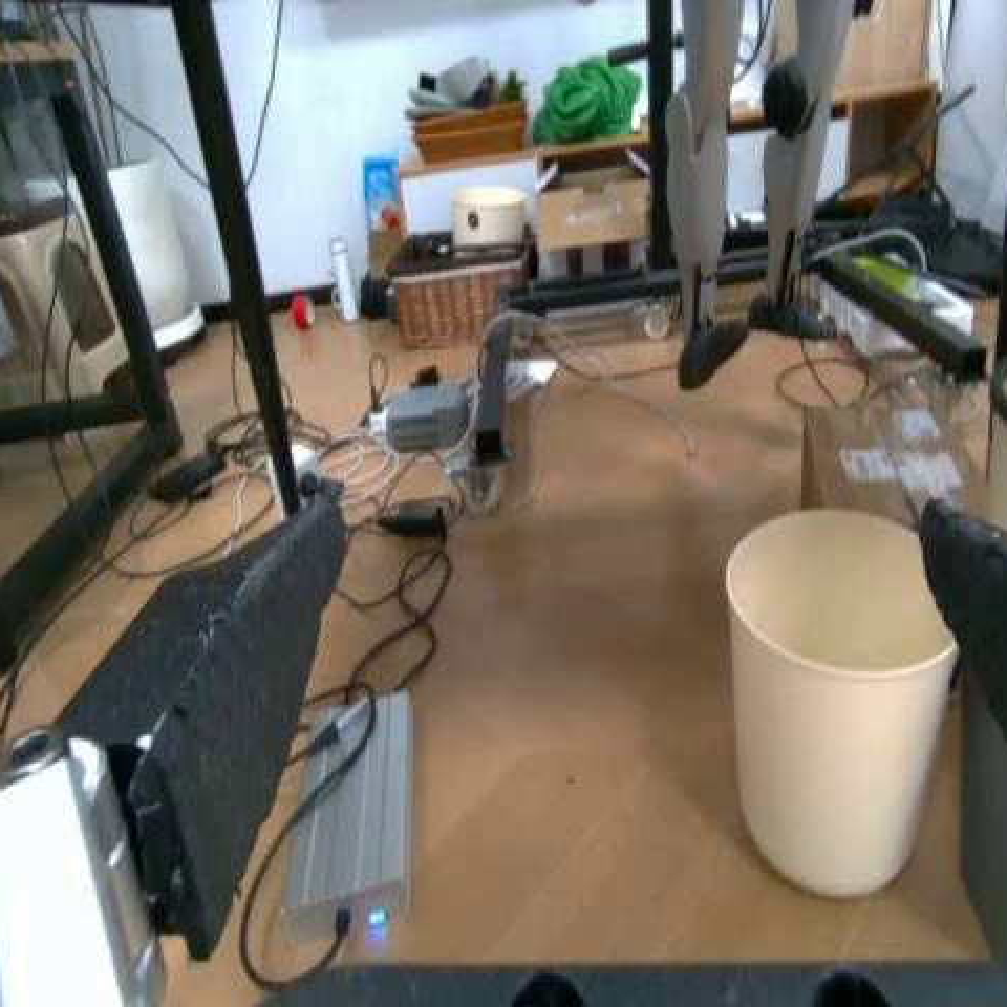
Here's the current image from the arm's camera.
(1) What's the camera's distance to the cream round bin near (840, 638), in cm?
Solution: 77.3 cm
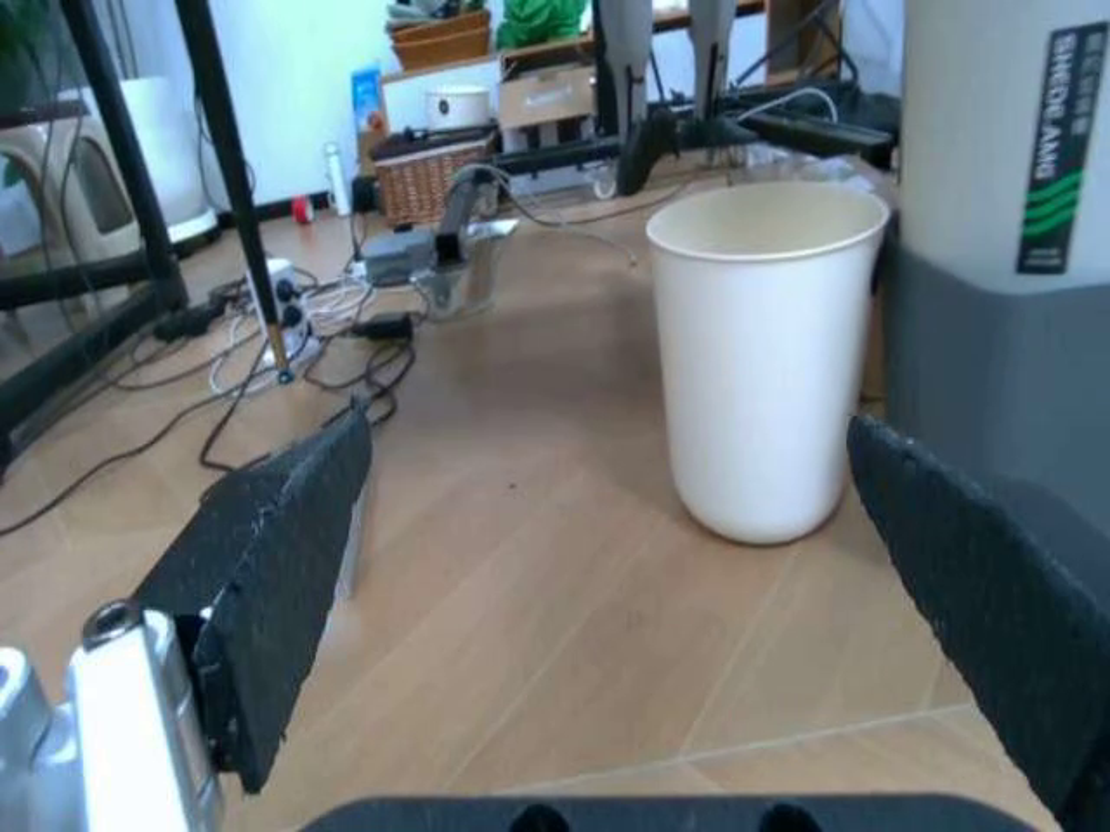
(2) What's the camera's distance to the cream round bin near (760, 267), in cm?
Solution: 47.1 cm
